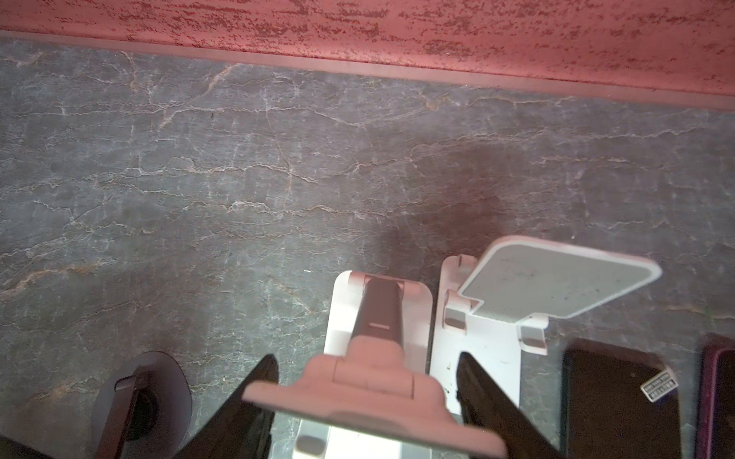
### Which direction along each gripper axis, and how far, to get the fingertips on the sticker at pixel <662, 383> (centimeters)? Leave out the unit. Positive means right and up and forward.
[21.7, -9.3, 5.3]

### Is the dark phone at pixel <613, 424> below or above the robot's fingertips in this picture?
below

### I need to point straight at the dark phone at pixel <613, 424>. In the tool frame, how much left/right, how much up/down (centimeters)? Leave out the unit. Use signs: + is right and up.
[18.0, -11.6]

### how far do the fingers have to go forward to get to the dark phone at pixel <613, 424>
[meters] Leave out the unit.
0.040

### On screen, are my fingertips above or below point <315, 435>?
above

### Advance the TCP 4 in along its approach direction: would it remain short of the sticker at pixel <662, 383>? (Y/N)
N

